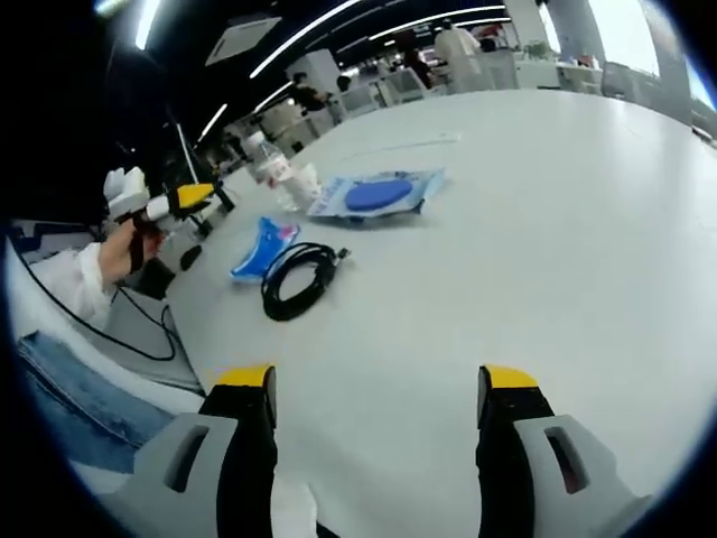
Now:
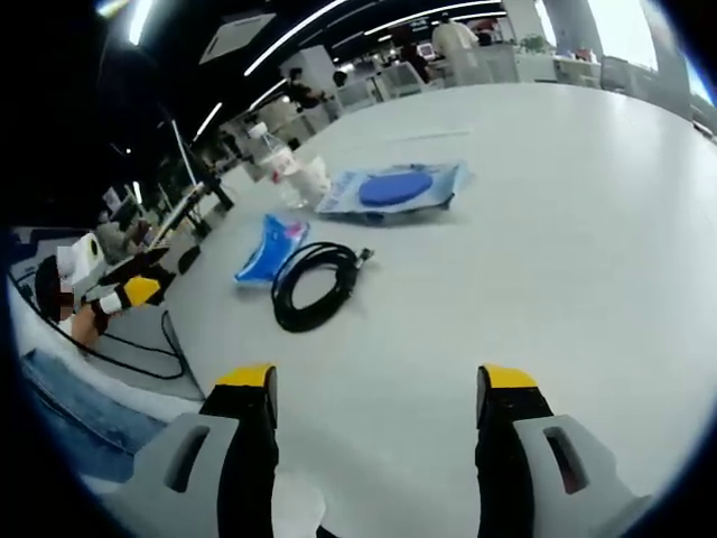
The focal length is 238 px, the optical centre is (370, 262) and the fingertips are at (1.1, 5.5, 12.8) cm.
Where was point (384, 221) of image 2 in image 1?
[364, 224]
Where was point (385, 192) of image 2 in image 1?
[368, 197]
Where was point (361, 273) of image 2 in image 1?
[339, 271]
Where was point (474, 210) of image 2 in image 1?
[452, 213]
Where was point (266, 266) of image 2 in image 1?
[259, 263]
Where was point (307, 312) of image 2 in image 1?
[288, 303]
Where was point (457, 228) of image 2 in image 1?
[434, 230]
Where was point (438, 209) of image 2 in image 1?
[412, 213]
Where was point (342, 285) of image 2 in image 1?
[319, 280]
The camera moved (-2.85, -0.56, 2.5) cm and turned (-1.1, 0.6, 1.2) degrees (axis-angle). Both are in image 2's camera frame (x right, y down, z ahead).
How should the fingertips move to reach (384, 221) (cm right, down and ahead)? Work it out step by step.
Match in image 1: (364, 224)
Lens distortion: small
Without the rotation = (364, 224) rotated by (1.1, -0.6, -1.2) degrees = (361, 219)
Parallax in x = 361 - 384 = -23 px
Pixels from centre = 361 - 370 = -9 px
Depth = (focal length * move right - pixels from centre * move ahead) / parallax = (238 * (-2.85) - (-9) * 2.5) / (-23) = (-678.3 - (-22.5)) / (-23) = -655.8 / (-23) = 28.5 cm
Right of the camera = (x - centre x) * depth / focal length = (384 - 370) * 28.5 / 238 = 1.7 cm
Down from the camera = (y - centre y) * depth / focal length = (221 - 262) * 28.5 / 238 = -4.9 cm
From the fingertips = (right, down, depth) - fingertips = (1.7, -4.9, 28.5) - (1.1, 5.5, 12.8) = (0.6, -10.4, 15.7) cm
Between the fingers? no
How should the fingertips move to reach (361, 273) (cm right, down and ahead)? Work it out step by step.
Match in image 1: (339, 271)
Lens distortion: small
Without the rotation = (339, 271) rotated by (1.1, -0.6, -1.2) degrees = (337, 267)
Parallax in x = 337 - 361 = -24 px
Pixels from centre = 337 - 370 = -33 px
Depth = (focal length * move right - pixels from centre * move ahead) / parallax = (238 * (-2.85) - (-33) * 2.5) / (-24) = (-678.3 - (-82.5)) / (-24) = -595.8 / (-24) = 24.8 cm
Right of the camera = (x - centre x) * depth / focal length = (361 - 370) * 24.8 / 238 = -0.9 cm
Down from the camera = (y - centre y) * depth / focal length = (273 - 262) * 24.8 / 238 = 1.1 cm
From the fingertips = (right, down, depth) - fingertips = (-0.9, 1.1, 24.8) - (1.1, 5.5, 12.8) = (-2.0, -4.4, 12.0) cm
Between the fingers? no
